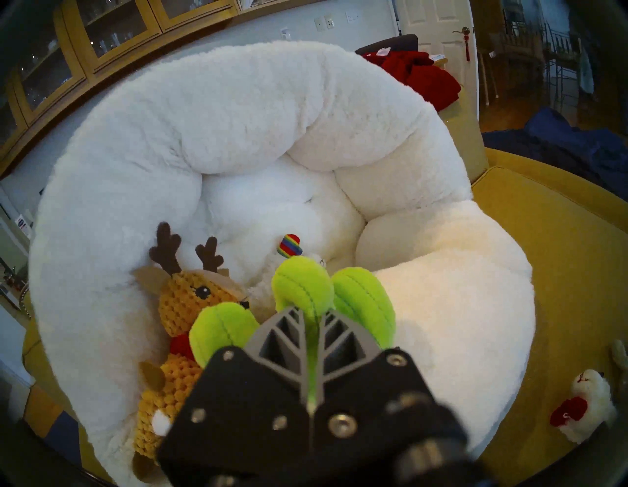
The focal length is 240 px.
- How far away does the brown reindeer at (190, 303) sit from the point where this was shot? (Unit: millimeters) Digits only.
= 168
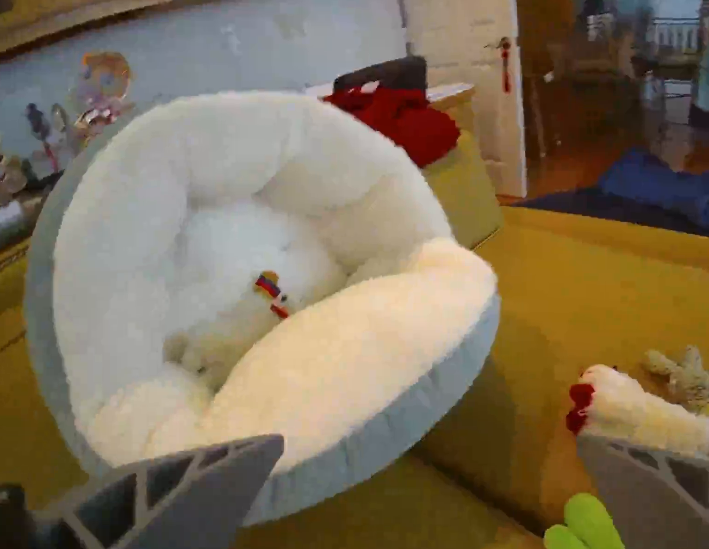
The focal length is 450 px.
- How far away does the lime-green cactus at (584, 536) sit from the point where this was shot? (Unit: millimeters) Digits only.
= 351
